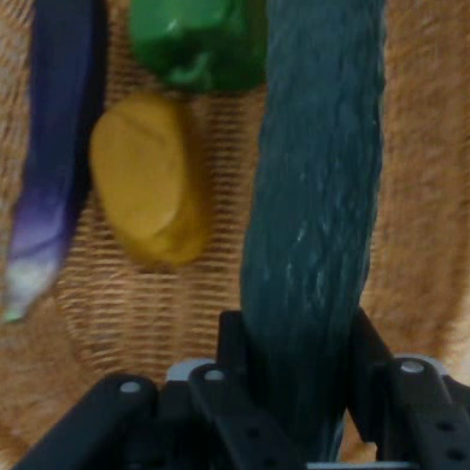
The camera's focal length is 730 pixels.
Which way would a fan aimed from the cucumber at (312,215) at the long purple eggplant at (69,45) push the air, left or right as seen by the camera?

Left.

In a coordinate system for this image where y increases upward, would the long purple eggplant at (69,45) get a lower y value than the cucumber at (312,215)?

No.

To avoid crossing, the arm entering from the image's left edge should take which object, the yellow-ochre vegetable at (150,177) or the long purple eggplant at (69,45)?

The long purple eggplant.

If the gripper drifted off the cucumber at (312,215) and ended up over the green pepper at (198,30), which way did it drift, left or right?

Left.

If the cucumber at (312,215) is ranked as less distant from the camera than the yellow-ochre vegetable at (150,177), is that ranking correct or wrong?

Correct.

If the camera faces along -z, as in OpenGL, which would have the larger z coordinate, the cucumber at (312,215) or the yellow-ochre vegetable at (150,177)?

The cucumber.

